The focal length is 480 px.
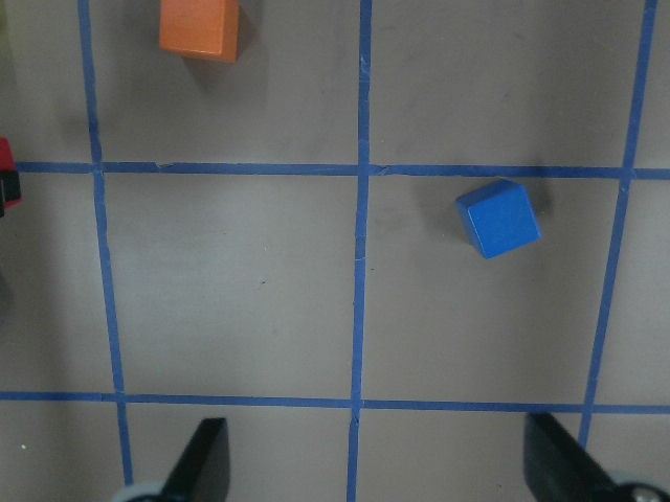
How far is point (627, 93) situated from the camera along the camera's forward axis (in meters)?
0.421

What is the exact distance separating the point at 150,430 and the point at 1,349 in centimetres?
17.3

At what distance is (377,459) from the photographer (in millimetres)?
517

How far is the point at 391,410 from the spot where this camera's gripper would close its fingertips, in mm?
362

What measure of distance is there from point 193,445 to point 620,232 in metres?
0.446

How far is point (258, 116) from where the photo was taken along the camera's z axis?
0.434 m

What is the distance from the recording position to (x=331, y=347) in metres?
0.487

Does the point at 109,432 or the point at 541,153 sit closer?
the point at 541,153

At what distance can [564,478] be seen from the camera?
11.8 cm

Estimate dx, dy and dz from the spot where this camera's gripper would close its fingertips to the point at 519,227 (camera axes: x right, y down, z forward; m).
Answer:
(0.137, -0.077, 0.242)

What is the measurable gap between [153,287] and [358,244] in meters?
0.206

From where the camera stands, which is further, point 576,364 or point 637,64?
point 576,364

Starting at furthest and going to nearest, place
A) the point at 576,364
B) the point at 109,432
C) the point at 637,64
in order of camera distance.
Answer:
the point at 109,432
the point at 576,364
the point at 637,64

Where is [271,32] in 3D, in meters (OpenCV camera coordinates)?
(-0.060, -0.185, 0.417)

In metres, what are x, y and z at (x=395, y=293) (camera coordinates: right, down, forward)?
(0.053, 0.044, 0.471)

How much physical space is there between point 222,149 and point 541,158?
289mm

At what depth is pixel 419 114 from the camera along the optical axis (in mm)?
430

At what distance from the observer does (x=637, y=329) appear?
0.474 metres

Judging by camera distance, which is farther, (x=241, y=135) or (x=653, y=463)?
(x=653, y=463)

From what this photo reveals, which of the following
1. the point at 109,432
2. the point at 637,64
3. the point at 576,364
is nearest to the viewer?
the point at 637,64

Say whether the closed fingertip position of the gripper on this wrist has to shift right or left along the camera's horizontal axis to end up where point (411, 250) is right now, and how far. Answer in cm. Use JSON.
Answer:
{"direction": "right", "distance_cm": 5.6}

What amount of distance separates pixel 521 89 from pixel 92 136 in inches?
15.24

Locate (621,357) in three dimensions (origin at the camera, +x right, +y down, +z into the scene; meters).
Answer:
(0.280, 0.109, 0.482)

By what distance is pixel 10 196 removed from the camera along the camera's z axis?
0.377 m

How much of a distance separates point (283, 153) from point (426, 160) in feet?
0.428

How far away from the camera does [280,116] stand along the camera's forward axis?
433 mm

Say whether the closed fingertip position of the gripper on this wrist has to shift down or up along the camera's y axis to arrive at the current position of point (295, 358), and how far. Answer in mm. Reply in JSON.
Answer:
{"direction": "down", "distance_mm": 52}
